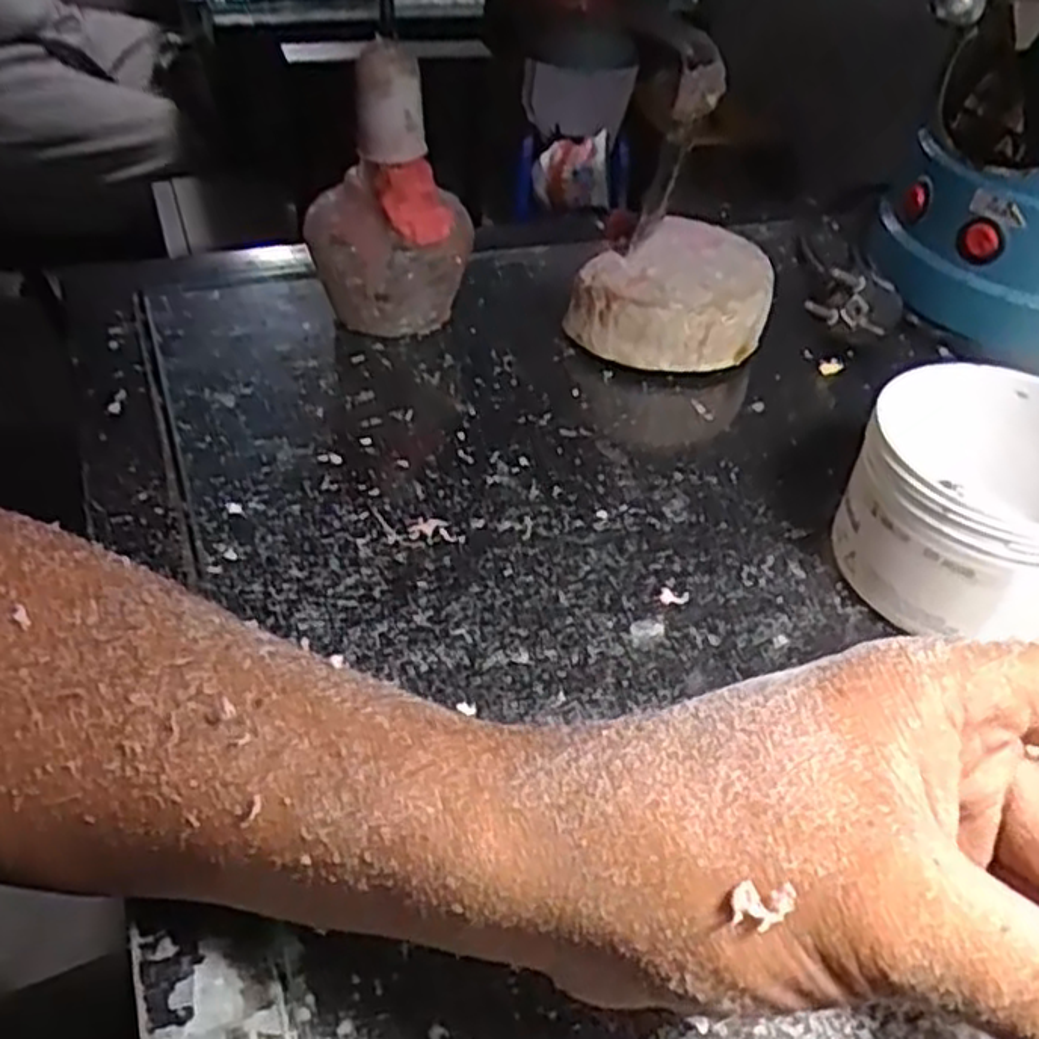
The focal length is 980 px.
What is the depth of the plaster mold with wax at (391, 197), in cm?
43.2
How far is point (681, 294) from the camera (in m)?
0.44
